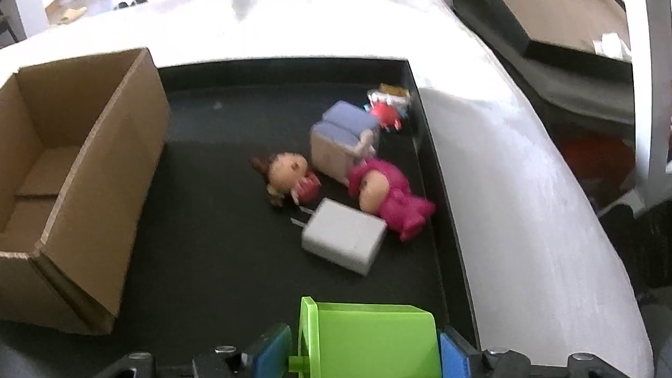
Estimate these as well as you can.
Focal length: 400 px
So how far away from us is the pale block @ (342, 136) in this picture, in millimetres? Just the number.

261

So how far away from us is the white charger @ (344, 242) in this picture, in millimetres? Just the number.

234

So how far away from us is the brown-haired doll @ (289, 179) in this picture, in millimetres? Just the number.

257

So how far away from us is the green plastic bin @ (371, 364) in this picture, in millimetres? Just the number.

112

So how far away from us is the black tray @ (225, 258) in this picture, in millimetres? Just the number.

240

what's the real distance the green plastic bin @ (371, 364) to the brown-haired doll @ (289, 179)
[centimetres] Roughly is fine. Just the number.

17

